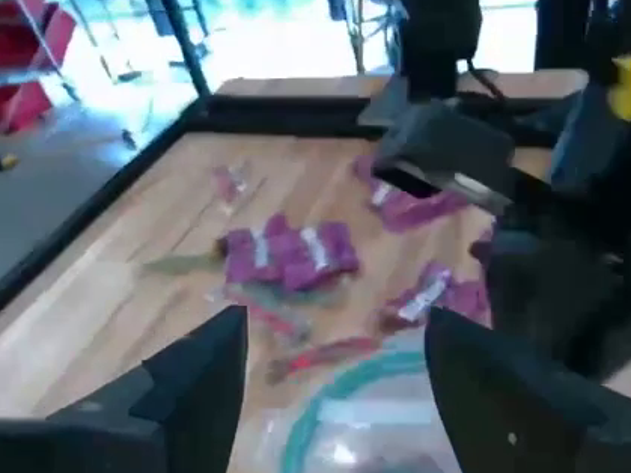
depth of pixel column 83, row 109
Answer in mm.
2691

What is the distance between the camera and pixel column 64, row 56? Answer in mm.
2635

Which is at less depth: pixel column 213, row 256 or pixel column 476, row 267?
pixel column 476, row 267

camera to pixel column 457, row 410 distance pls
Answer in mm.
89

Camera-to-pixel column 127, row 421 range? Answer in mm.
58

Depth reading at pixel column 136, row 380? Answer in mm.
69

